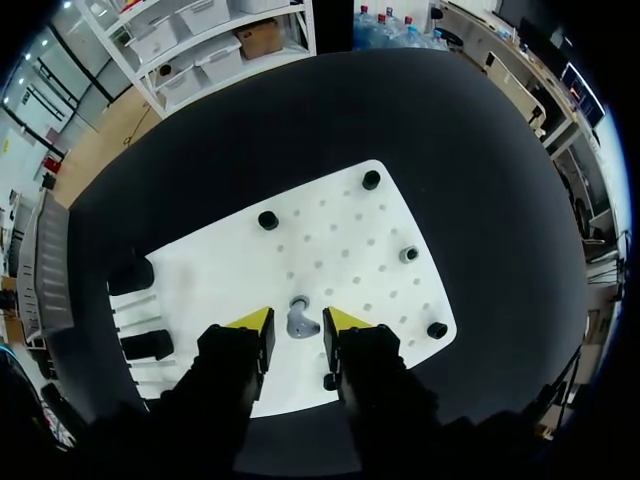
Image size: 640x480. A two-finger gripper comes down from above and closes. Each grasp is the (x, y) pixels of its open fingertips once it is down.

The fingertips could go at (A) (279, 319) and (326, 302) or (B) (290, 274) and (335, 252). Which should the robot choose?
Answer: A

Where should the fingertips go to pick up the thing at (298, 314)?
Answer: [[275, 322], [332, 303]]

